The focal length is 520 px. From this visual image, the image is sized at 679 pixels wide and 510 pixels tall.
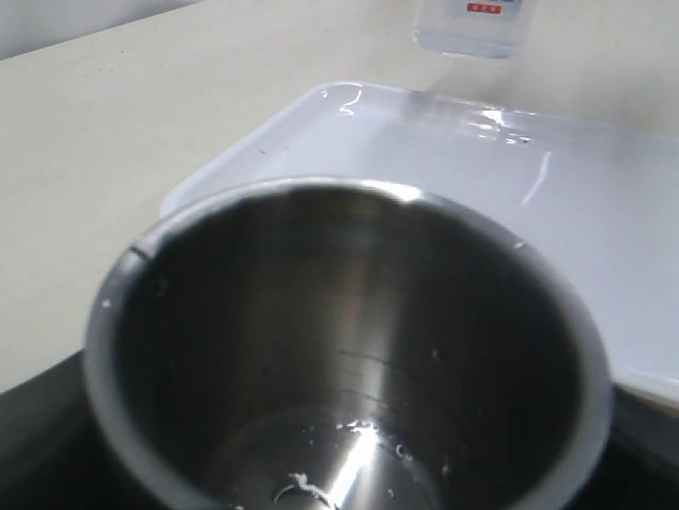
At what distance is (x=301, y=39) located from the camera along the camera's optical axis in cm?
45.6

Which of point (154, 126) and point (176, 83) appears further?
point (176, 83)

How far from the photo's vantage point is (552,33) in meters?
0.484

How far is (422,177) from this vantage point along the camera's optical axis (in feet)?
0.863

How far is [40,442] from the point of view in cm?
6.0

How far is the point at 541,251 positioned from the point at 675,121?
184mm

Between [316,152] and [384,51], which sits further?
[384,51]

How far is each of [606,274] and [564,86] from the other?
0.700 ft

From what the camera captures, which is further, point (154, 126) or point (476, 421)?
point (154, 126)

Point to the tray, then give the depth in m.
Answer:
[509,181], 0.262 m

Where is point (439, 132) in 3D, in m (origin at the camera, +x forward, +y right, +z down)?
(0.306, 0.060, -0.058)

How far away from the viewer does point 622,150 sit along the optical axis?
0.936 feet

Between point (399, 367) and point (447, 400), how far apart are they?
12 mm

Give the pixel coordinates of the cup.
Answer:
(350,352)

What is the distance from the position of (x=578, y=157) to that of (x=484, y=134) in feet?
0.170

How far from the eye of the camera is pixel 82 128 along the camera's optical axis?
0.305 m

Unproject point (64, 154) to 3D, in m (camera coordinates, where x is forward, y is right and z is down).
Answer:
(0.280, -0.145, -0.041)

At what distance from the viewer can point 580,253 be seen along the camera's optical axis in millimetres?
215

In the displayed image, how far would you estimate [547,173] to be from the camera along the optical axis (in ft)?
0.879
